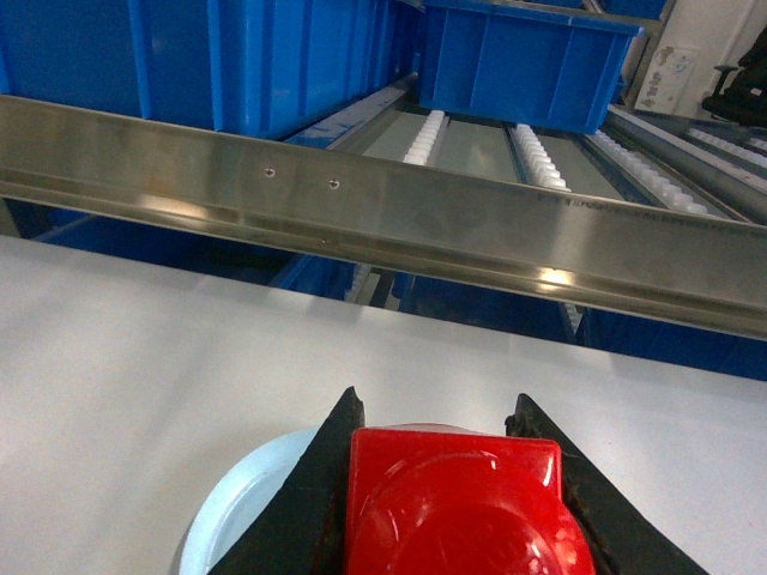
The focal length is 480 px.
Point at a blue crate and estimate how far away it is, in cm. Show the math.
Position in the image: (542, 68)
Endpoints: (426, 51), (617, 79)
Size in the image = sqrt((617 - 426)^2 + (79 - 51)^2) = 193 px
Actual size: about 32.2 cm
Depth = focal length * actual size / size in the image = 480 * 32.2 / 193 = 80.1 cm
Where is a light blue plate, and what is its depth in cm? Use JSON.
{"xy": [241, 496], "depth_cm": 33.4}
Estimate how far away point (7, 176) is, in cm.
45.3
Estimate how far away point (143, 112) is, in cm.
39.9
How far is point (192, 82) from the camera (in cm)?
38.4
